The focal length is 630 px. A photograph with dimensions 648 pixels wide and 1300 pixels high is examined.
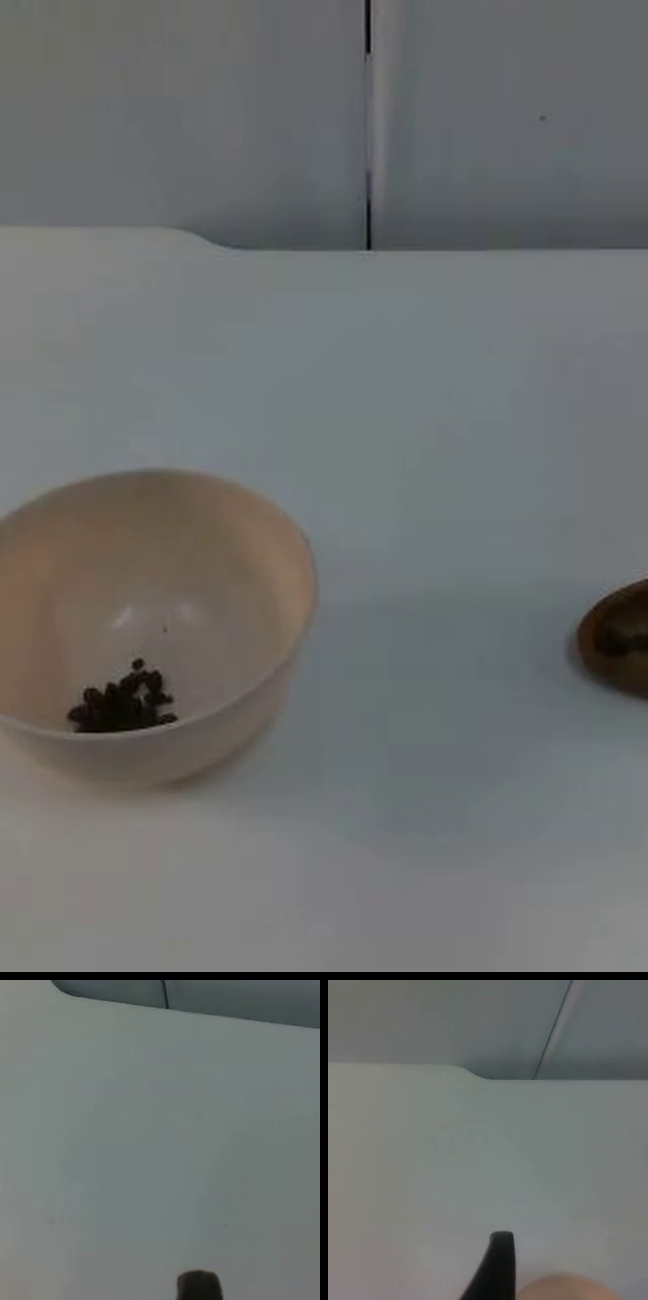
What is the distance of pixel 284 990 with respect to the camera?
562mm

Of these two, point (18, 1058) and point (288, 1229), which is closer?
point (288, 1229)

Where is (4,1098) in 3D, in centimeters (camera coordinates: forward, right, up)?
(55.8, -13.8, 3.7)

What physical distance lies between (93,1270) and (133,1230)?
42 millimetres

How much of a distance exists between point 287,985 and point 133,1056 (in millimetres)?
148

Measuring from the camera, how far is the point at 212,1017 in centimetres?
57.4

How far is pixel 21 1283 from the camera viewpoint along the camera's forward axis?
0.464 m

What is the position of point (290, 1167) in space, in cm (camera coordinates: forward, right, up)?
(48.5, 10.0, -2.1)

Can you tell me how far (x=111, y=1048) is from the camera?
57.2 cm

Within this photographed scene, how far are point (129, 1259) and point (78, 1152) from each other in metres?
0.106

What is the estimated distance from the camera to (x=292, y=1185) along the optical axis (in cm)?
47.6

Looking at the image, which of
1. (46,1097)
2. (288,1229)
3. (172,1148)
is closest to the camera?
(288,1229)

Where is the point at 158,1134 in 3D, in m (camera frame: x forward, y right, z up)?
(0.516, -0.001, 0.005)

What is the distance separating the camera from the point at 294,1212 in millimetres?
464

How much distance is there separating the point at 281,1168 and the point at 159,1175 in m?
0.094

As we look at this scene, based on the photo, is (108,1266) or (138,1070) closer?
(108,1266)

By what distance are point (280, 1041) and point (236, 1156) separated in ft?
0.397

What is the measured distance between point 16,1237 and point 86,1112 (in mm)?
122

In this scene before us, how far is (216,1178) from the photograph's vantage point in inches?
19.20

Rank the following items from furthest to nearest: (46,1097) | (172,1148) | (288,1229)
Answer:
(46,1097)
(172,1148)
(288,1229)

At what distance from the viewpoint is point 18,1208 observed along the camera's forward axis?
49.7cm

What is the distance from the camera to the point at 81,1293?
45.3cm

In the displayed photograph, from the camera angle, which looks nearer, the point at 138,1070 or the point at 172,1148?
the point at 172,1148
